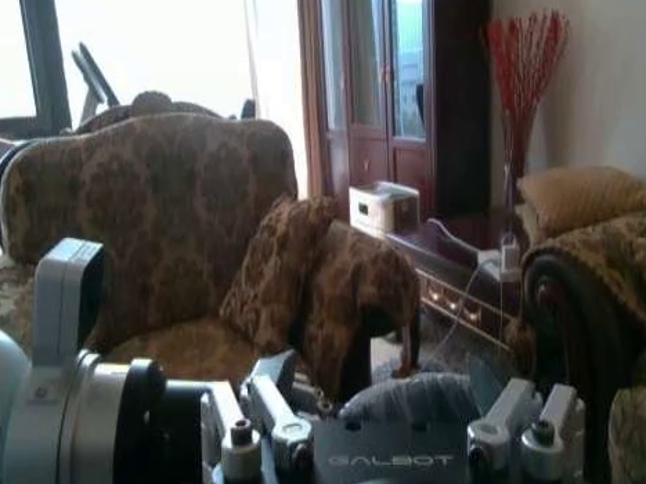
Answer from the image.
How far does pixel (0, 129) lie from the point of view of this shot? (in m) Answer in JSON. Answer: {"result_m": 3.41}
Looking at this photo, is pixel (331, 318) or pixel (144, 187) farther from where the picture was taken? Answer in JSON. Answer: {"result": "pixel (144, 187)"}
i need the depth for pixel (483, 187)
(in m) Answer in JSON. Answer: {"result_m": 2.65}
Tell me if pixel (357, 109) is nearer to the camera than 8.1m. Answer in JSON. Answer: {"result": true}
Which object, pixel (556, 152) or pixel (199, 244), has more distance to the camera? Answer in JSON. Answer: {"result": "pixel (556, 152)"}
How far does pixel (357, 109) sit from pixel (199, 244)? (in m) Answer in JSON. Answer: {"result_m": 1.86}
What's the straight distance from pixel (331, 318) over to pixel (556, 152)? (in m) Answer in JSON. Answer: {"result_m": 1.56}
